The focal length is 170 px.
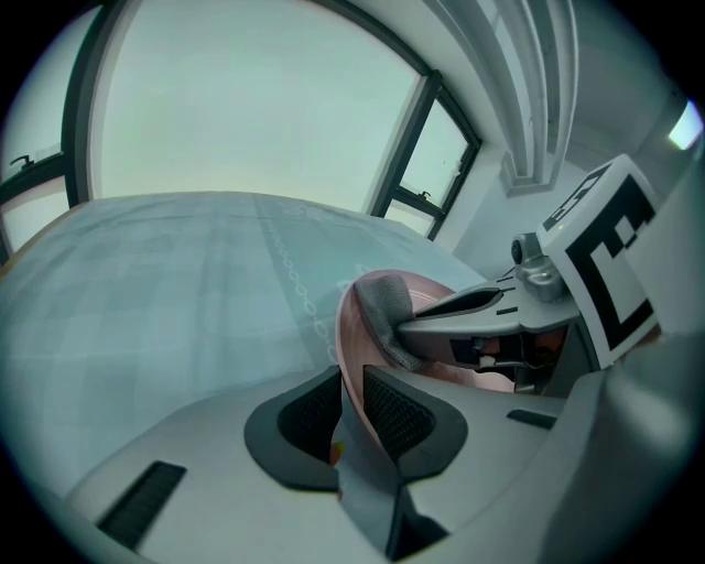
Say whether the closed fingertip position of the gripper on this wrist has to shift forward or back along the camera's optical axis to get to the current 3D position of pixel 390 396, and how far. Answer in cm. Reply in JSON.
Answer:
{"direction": "back", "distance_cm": 3.7}

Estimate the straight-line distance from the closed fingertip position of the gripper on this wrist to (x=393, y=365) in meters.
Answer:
0.052

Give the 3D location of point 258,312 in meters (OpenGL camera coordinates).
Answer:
(-0.084, -0.026, -0.137)

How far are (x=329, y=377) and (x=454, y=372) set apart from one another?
5.84 inches

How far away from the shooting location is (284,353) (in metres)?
0.117

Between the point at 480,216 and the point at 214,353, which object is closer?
the point at 214,353

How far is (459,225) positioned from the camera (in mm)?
1448

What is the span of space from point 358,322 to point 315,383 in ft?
0.273

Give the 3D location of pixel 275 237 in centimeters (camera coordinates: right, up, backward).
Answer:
(-12.9, 7.7, -26.2)

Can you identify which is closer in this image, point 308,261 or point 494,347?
point 494,347

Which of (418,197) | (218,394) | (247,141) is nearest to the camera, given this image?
(218,394)

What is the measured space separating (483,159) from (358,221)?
171.8 cm

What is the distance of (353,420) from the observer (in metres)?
0.109

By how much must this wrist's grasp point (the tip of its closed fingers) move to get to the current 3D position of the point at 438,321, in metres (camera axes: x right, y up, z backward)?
(0.056, 0.025, -0.004)

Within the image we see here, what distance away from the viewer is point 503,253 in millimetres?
1233

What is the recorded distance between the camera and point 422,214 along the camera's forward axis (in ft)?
4.771

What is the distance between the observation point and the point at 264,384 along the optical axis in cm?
9.3

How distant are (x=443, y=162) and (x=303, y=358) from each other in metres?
1.725

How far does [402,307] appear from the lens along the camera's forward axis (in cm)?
14.8

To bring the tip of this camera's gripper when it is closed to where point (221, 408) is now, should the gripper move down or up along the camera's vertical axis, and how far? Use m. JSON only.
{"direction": "down", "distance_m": 0.023}

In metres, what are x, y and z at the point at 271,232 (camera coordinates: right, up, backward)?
(-0.142, 0.088, -0.269)

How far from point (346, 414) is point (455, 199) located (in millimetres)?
1949

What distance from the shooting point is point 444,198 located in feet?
4.832

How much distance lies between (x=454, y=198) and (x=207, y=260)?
195.2 centimetres

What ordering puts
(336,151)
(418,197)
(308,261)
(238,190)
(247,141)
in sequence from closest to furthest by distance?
(308,261)
(247,141)
(238,190)
(336,151)
(418,197)

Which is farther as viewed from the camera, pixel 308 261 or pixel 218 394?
pixel 308 261

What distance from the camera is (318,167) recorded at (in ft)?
2.628
